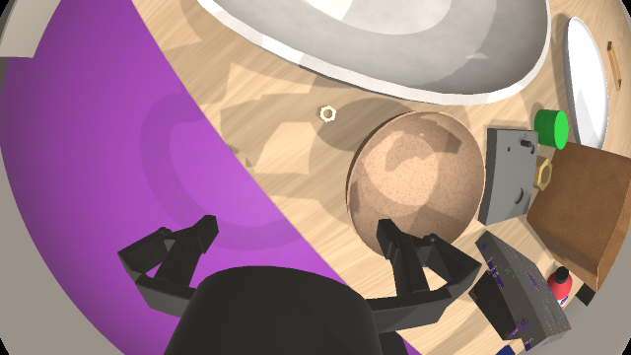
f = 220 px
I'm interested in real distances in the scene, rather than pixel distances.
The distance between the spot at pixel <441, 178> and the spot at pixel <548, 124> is 0.146 m.
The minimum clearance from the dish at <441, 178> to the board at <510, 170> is 0.044 m.
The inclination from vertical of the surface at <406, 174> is 90°.
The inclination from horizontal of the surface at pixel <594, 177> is 90°.
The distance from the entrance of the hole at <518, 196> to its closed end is 0.004 m.
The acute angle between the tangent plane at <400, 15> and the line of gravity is 90°.
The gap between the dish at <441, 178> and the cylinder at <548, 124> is 0.127 m.
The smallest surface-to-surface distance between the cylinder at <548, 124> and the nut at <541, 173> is 0.013 m.
